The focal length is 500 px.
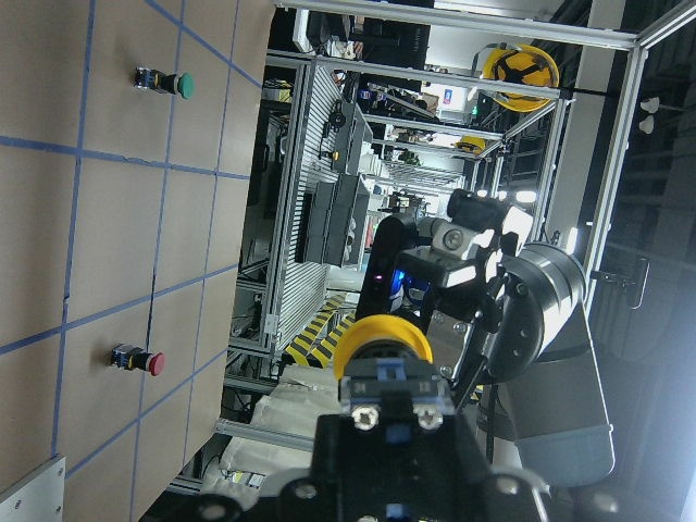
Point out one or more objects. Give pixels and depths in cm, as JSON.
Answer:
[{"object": "cap", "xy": [383, 340], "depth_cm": 18.2}]

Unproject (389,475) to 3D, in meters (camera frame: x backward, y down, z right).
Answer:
(-0.116, 0.049, 0.009)

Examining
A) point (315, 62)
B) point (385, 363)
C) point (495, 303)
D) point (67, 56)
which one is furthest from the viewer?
point (315, 62)

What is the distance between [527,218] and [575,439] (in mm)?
236

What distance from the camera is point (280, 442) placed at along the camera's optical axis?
1347 mm

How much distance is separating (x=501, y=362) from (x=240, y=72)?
1.064m

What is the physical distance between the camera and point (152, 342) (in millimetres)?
963

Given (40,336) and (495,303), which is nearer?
(495,303)

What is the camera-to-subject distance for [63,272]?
2.197 feet

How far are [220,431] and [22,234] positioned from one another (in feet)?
3.161

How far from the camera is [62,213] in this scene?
64.7 centimetres

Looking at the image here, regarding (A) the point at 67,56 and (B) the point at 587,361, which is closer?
(B) the point at 587,361

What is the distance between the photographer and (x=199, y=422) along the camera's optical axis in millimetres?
1305

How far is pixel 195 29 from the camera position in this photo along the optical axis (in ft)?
2.978

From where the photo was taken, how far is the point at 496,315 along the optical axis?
0.788ft

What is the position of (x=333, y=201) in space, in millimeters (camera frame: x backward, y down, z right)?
(-2119, -258, -74)

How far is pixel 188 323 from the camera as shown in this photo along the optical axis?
1.117 m

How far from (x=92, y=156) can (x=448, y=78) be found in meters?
1.364
